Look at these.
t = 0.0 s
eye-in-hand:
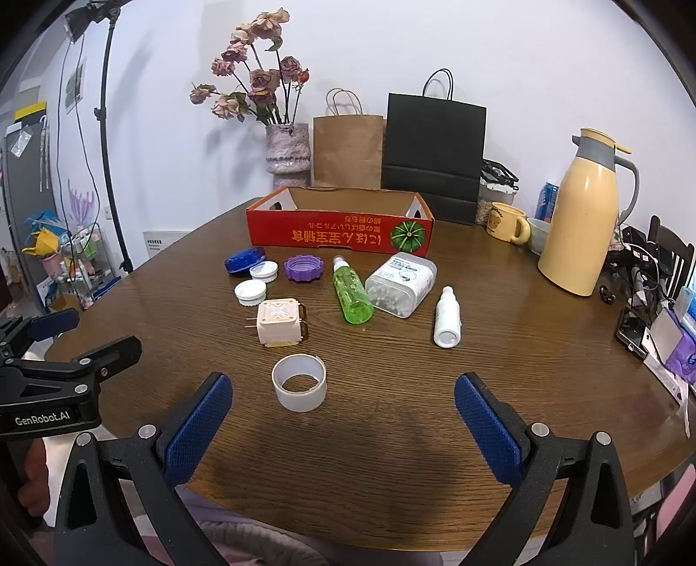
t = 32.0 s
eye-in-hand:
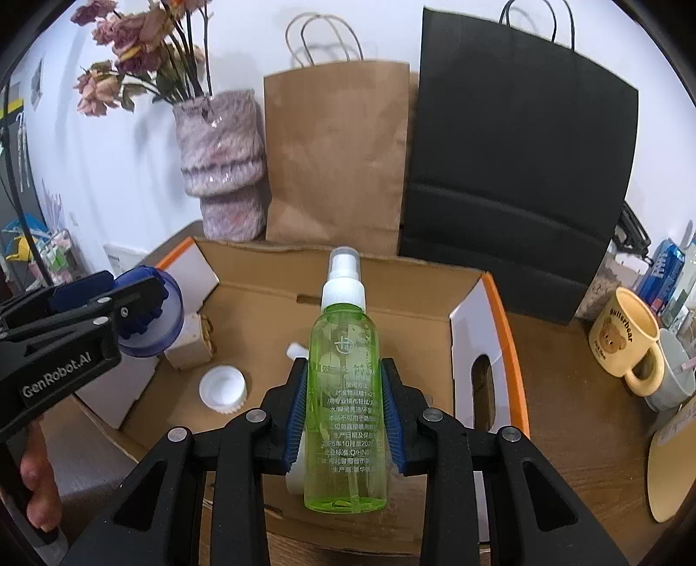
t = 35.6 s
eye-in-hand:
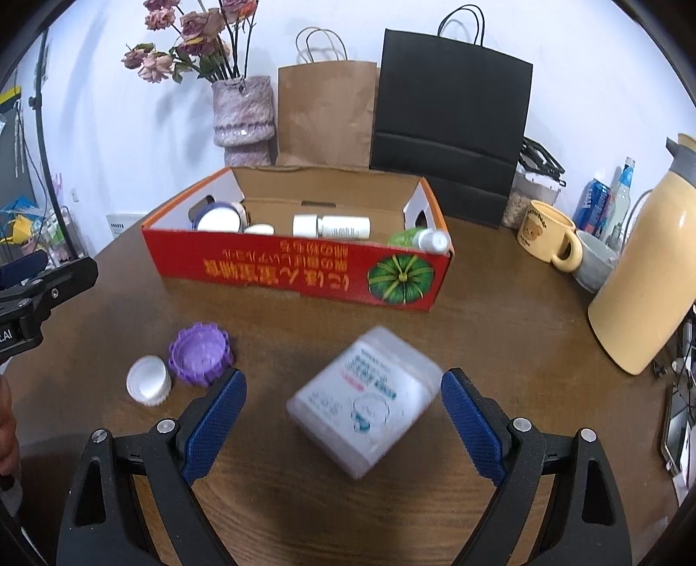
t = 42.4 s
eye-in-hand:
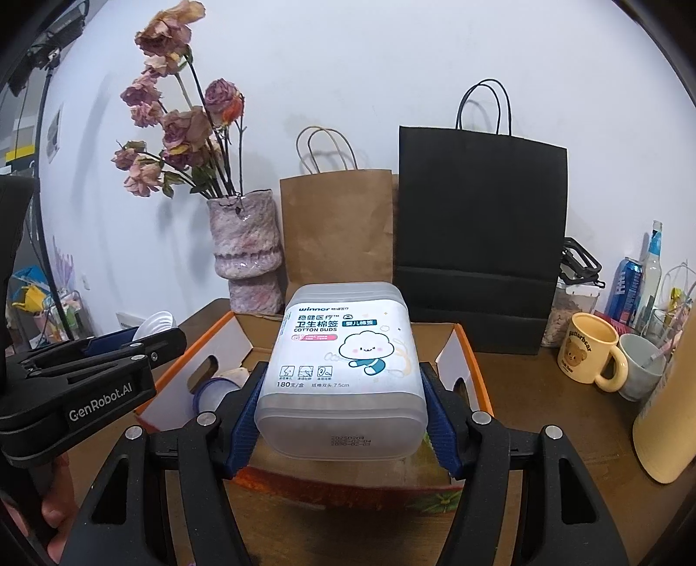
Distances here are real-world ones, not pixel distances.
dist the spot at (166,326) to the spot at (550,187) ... 451 mm
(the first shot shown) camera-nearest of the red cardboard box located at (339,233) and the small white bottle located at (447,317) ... the small white bottle
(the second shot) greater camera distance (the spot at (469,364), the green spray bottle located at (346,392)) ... the spot at (469,364)
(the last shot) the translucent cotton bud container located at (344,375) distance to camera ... 91 mm
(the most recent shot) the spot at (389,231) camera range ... 408 mm
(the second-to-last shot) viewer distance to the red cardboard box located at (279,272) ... 246 mm
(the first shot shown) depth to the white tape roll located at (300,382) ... 228 mm
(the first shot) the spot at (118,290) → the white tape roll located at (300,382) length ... 386 mm
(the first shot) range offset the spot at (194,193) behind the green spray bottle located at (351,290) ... 598 mm
